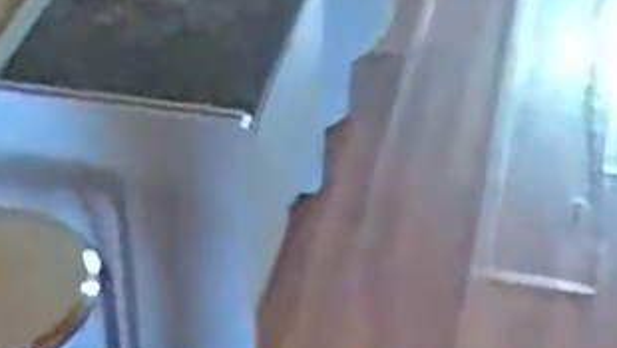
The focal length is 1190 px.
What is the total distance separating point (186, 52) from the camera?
1.736 meters

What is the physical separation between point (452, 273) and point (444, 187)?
211 mm

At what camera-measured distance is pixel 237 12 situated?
176.3 cm

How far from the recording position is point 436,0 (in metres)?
2.498

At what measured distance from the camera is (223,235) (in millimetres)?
1552

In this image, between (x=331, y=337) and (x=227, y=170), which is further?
(x=331, y=337)

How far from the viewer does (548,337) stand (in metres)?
1.808

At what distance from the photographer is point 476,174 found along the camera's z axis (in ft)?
6.912

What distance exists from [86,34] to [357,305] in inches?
22.87

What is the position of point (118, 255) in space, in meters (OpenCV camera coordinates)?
(-0.250, 0.107, 1.560)

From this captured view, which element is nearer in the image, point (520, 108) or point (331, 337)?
point (331, 337)

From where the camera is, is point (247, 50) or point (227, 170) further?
point (247, 50)

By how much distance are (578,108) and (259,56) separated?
78.3 cm

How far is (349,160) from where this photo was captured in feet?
6.793

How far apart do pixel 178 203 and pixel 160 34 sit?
338 millimetres

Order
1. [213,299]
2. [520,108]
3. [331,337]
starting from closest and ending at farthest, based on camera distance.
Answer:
[213,299] → [331,337] → [520,108]

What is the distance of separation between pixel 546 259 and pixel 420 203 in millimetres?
242

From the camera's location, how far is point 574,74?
250.9 centimetres

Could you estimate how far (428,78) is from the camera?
227.8cm

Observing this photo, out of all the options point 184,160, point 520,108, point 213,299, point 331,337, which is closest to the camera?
point 184,160

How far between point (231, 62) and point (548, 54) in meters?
1.025

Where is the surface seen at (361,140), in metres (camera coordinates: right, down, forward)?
(0.090, -0.058, 2.104)

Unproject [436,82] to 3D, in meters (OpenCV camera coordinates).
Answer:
(0.235, -0.168, 2.281)
